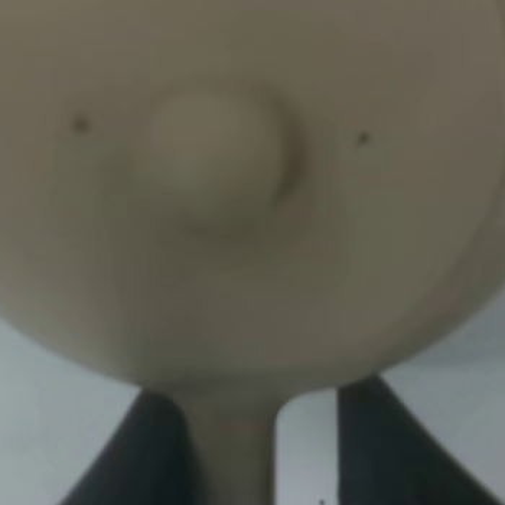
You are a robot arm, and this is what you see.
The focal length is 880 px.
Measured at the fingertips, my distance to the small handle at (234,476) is 0.5 in.
